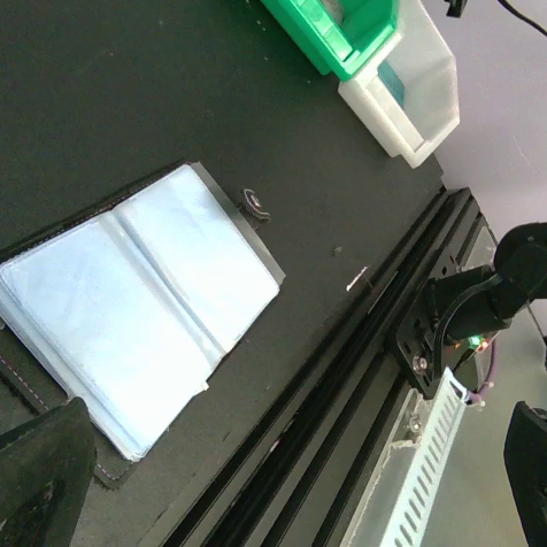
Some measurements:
[request] how far to the white bin at (413, 128) from the fingertips
[reply] ~42.4 cm
[request] For alignment with the green two-compartment tray at (338, 47), how much vertical motion in the tool frame does the gripper need?
[reply] Up 8.1 cm
[request] The green two-compartment tray at (338, 47) - right of the hand or not? Reply YES or NO.
[reply] YES
